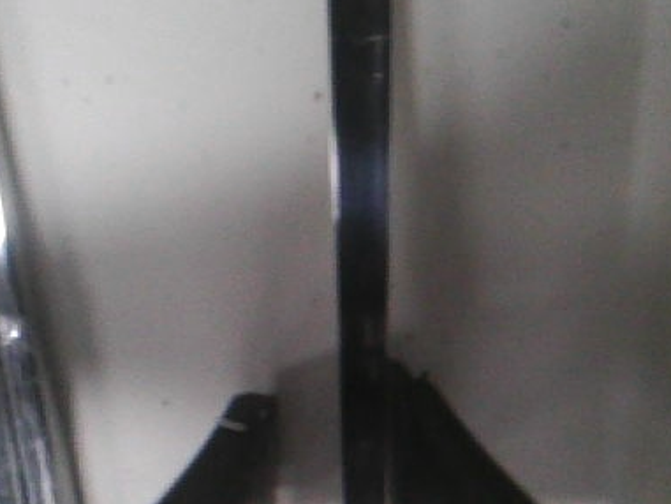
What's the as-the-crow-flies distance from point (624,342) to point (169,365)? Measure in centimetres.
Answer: 6.5
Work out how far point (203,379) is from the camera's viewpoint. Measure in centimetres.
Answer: 12.7
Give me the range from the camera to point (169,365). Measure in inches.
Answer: 5.0
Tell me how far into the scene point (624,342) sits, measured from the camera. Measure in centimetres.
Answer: 12.4
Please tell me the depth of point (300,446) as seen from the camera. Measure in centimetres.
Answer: 13.0
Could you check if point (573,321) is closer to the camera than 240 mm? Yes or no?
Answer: yes
